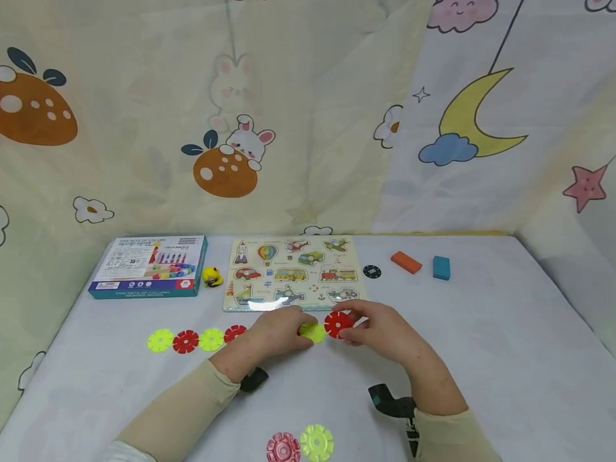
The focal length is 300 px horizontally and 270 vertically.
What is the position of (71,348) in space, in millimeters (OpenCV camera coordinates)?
(-439, 244, 509)

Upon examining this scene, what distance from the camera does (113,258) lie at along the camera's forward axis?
63.1cm

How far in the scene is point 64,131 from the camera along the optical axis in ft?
1.53

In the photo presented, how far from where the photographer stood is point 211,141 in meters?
0.54

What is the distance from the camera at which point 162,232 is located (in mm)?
714

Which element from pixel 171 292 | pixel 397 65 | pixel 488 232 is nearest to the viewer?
pixel 397 65

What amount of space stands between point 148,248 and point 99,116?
0.33 m

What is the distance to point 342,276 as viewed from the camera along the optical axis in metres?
0.67

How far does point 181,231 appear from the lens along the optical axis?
2.364 ft

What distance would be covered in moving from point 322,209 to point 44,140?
0.55 m

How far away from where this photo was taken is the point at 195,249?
2.190 ft

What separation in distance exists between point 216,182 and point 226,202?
61 mm

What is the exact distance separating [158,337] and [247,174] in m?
0.39

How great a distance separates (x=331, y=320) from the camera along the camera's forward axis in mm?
510

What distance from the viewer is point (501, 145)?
0.61m

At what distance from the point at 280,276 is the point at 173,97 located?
43.4 centimetres

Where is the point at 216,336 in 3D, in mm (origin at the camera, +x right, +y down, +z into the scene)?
(-173, 223, 551)

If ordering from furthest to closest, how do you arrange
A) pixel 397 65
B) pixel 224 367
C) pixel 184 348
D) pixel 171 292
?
1. pixel 171 292
2. pixel 184 348
3. pixel 397 65
4. pixel 224 367

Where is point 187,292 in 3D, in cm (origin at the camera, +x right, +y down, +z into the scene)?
(-25.1, 14.3, 60.0)

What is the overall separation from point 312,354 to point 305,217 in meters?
0.33

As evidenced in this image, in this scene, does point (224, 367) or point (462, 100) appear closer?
point (224, 367)

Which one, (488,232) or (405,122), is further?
(488,232)

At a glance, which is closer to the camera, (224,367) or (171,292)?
(224,367)
